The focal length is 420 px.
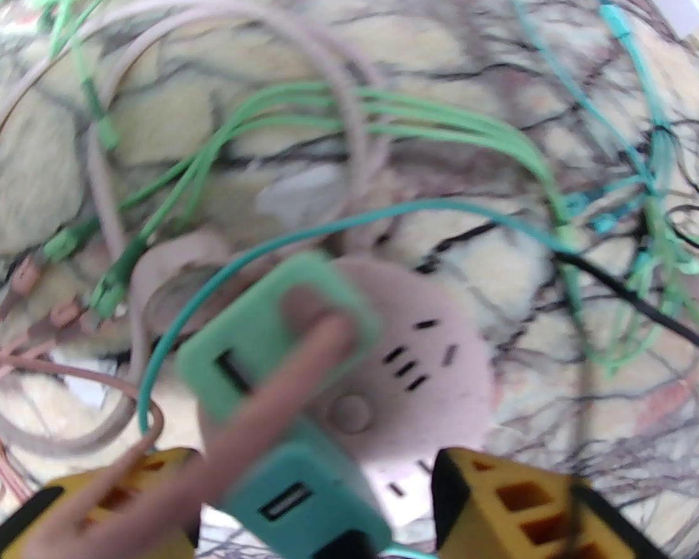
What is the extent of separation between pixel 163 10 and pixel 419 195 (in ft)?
0.492

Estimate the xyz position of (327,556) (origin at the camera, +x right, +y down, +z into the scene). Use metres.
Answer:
(-0.004, 0.069, 0.086)

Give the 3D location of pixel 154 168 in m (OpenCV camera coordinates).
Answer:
(-0.078, -0.044, 0.150)

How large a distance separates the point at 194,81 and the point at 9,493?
0.739ft

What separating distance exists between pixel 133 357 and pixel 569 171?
212 mm

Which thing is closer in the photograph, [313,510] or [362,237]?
[313,510]

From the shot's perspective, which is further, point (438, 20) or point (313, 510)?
point (438, 20)

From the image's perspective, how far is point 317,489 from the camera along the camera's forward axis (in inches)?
3.38

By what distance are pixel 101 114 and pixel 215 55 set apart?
2.24 inches

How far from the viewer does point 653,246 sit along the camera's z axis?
0.185 m

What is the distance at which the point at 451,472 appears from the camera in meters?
0.081

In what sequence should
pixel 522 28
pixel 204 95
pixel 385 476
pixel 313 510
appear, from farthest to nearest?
pixel 522 28
pixel 204 95
pixel 385 476
pixel 313 510

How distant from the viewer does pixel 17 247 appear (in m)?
0.139

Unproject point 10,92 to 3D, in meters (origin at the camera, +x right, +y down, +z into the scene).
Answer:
(-0.171, -0.094, 0.138)

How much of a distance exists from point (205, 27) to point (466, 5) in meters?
0.132

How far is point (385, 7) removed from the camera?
167mm

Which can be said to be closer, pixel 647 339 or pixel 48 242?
pixel 48 242

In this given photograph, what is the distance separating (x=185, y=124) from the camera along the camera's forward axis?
0.500ft

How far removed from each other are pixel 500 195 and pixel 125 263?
0.515ft

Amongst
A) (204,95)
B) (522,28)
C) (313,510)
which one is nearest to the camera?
(313,510)

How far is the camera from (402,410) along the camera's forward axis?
0.431ft

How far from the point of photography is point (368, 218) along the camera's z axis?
0.526 ft

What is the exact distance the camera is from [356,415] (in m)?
0.130
